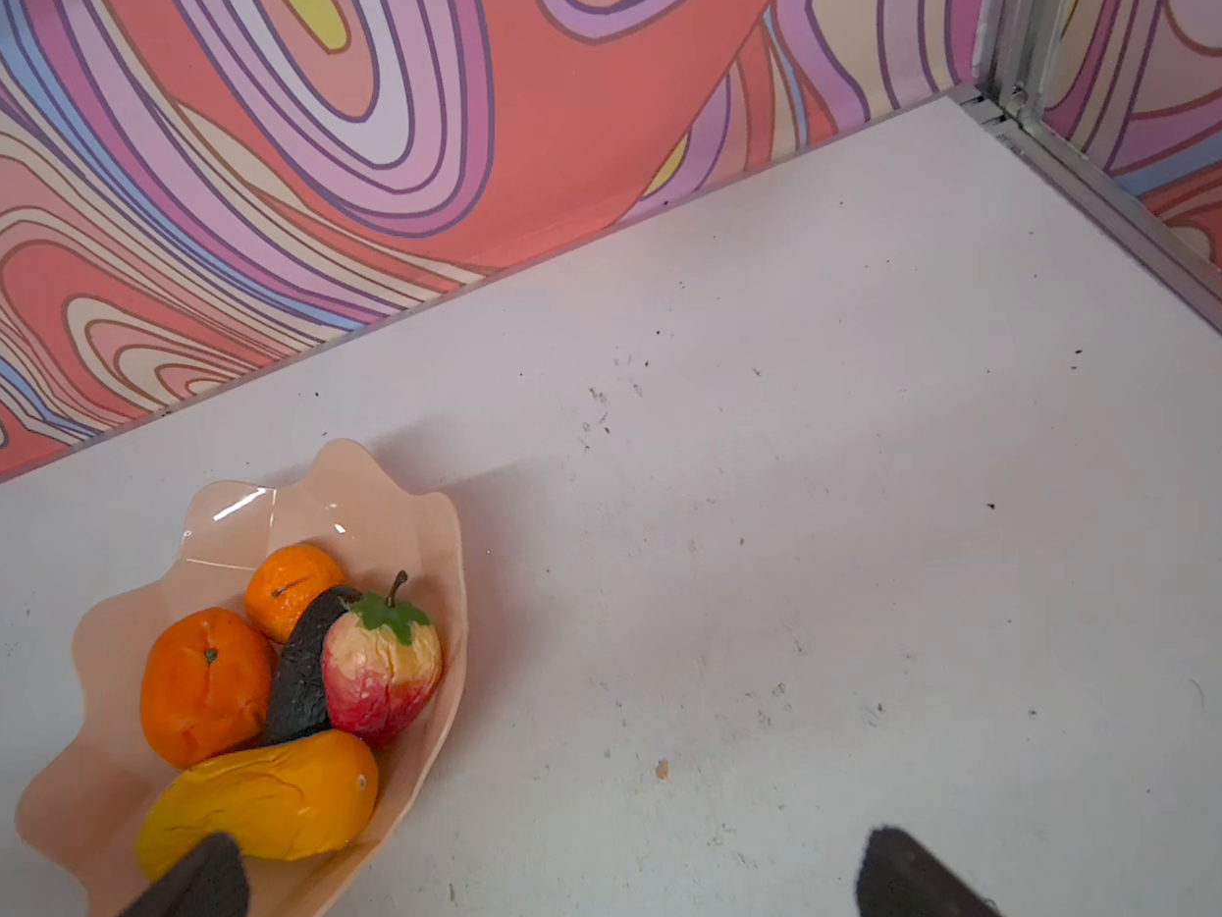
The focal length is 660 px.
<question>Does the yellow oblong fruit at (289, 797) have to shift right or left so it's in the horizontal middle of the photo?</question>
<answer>right</answer>
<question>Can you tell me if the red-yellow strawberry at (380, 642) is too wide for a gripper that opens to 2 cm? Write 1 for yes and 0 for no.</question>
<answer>1</answer>
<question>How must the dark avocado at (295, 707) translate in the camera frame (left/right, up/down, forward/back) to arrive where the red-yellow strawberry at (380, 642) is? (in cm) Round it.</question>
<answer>right 5 cm, up 4 cm and back 3 cm</answer>
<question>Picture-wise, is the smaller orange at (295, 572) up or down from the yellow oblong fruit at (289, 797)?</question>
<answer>up</answer>
